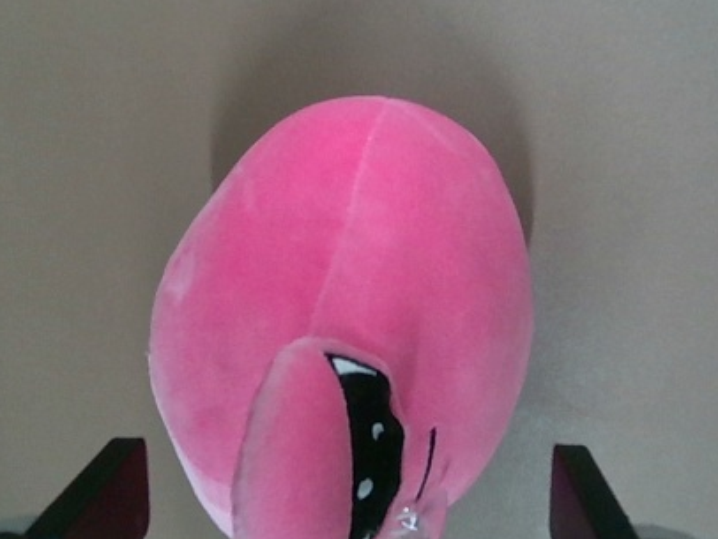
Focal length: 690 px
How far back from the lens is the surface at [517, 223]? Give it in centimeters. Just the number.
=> 24.6
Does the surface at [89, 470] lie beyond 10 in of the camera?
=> no
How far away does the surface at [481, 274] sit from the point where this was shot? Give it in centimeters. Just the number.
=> 21.2
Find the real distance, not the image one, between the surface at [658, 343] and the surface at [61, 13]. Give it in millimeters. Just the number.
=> 293
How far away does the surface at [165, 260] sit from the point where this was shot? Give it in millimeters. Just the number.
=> 332
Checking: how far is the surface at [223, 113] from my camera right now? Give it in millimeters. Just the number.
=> 295
